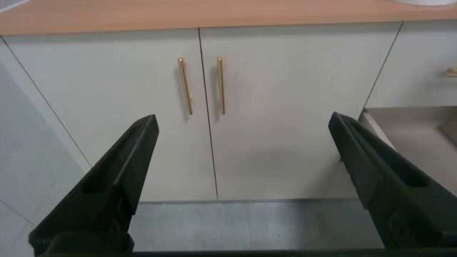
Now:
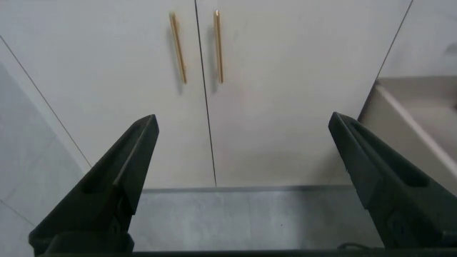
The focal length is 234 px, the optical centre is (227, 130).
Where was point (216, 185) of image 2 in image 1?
[218, 198]
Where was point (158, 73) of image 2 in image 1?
[166, 104]
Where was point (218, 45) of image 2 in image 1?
[220, 83]
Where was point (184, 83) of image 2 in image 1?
[189, 113]
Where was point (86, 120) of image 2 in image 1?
[100, 142]
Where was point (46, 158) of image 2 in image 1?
[63, 176]
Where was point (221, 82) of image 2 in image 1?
[223, 113]
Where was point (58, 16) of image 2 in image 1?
[79, 58]
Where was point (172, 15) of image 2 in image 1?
[180, 60]
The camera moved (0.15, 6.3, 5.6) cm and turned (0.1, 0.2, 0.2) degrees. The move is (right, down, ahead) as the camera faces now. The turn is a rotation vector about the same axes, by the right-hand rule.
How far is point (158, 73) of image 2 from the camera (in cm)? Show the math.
In image 1: (166, 104)
Lens distortion: small
Corrected for the turn = (166, 104) rotated by (-0.1, -0.2, -0.2) degrees = (165, 105)
Parallax in y = 105 - 73 = 32 px
Pixels from centre = 105 - 130 = -25 px
Depth = (focal length * move down - pixels from centre * move ahead) / parallax = (234 * 6.3 - (-25) * 5.6) / 32 = (1474.2 - (-140)) / 32 = 1614.2 / 32 = 50.4 cm
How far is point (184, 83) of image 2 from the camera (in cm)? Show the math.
In image 1: (189, 113)
Lens distortion: small
Corrected for the turn = (189, 113) rotated by (-0.1, -0.2, -0.2) degrees = (188, 114)
Parallax in y = 114 - 83 = 31 px
Pixels from centre = 114 - 130 = -16 px
Depth = (focal length * move down - pixels from centre * move ahead) / parallax = (234 * 6.3 - (-16) * 5.6) / 31 = (1474.2 - (-89.6)) / 31 = 1563.8 / 31 = 50.4 cm
